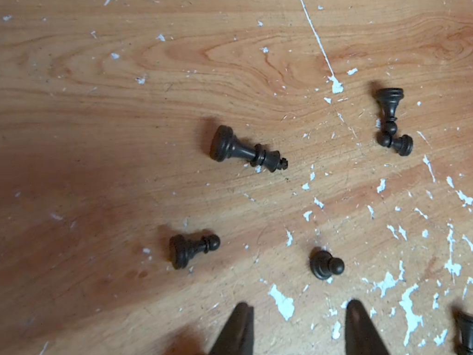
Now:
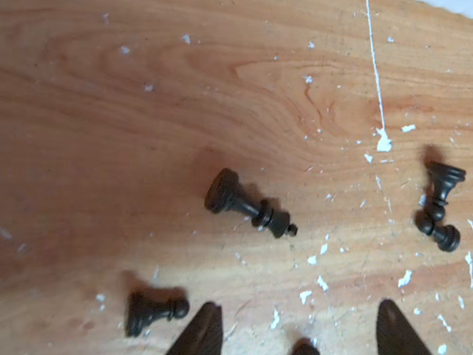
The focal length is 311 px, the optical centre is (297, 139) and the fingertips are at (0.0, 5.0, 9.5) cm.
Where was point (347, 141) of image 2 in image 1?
[308, 90]
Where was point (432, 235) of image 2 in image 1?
[392, 146]
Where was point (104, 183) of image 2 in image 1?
[126, 161]
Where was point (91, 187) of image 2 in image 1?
[116, 166]
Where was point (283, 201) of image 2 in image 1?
[271, 146]
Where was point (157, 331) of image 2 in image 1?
[199, 266]
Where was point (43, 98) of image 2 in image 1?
[59, 105]
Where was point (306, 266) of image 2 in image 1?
[302, 192]
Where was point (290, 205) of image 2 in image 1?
[277, 147]
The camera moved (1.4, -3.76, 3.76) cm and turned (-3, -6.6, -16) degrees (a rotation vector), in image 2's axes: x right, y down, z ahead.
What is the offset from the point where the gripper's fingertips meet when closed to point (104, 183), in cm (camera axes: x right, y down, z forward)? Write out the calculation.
Match in image 1: (126, 161)
Lens distortion: small
Without the rotation = (126, 161) rotated by (3, 6.6, 16) degrees = (172, 103)
Disparity in y = 103 - 183 = -80 px
Pixels from centre = 103 - 139 = -36 px
Depth = (focal length · move down - pixels from centre · move ahead) / disparity = (311 · (-3.76) - (-36) · 3.76) / (-80) = (-1169.36 - (-135.36)) / (-80) = -1034 / (-80) = 12.9 cm
Right of the camera = (x - centre x) · depth / focal length = (104 - 297) · 12.9 / 311 = -8.0 cm
Down from the camera = (y - centre y) · depth / focal length = (183 - 139) · 12.9 / 311 = 1.8 cm
Offset = (right, down, depth) - fingertips = (-8.0, 1.8, 12.9) - (0.0, 5.0, 9.5) = (-8.0, -3.2, 3.4) cm
Would closing now pinch that exact spot? no
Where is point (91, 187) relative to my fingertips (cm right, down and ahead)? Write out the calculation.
Match in image 1: (116, 166)
Lens distortion: small
Without the rotation = (116, 166) rotated by (3, 6.6, 16) degrees = (162, 106)
Disparity in y = 106 - 187 = -81 px
Pixels from centre = 106 - 139 = -33 px
Depth = (focal length · move down - pixels from centre · move ahead) / disparity = (311 · (-3.76) - (-33) · 3.76) / (-81) = (-1169.36 - (-124.08)) / (-81) = -1045.28 / (-81) = 12.9 cm
Right of the camera = (x - centre x) · depth / focal length = (91 - 297) · 12.9 / 311 = -8.5 cm
Down from the camera = (y - centre y) · depth / focal length = (187 - 139) · 12.9 / 311 = 2.0 cm
Offset = (right, down, depth) - fingertips = (-8.5, 2.0, 12.9) - (0.0, 5.0, 9.5) = (-8.5, -3.0, 3.4) cm
Would closing now pinch that exact spot? no
